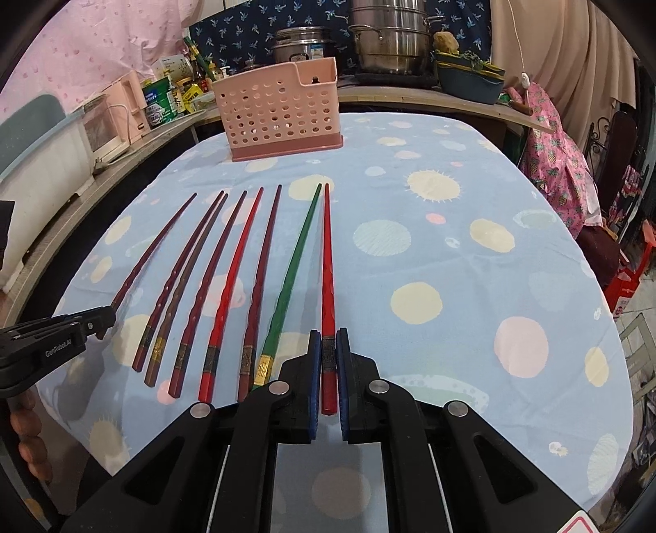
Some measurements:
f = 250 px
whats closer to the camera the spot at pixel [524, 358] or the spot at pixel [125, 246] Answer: the spot at pixel [524, 358]
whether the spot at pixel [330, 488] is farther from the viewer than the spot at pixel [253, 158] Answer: no
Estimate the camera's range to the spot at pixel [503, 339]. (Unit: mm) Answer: 135 millimeters
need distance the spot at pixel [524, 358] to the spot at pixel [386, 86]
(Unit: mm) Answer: 862 millimeters
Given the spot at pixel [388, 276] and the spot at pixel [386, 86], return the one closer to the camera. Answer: the spot at pixel [388, 276]
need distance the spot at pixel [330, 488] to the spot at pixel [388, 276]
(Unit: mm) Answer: 144 millimeters
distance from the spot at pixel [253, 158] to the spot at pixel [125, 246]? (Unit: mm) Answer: 238 millimeters
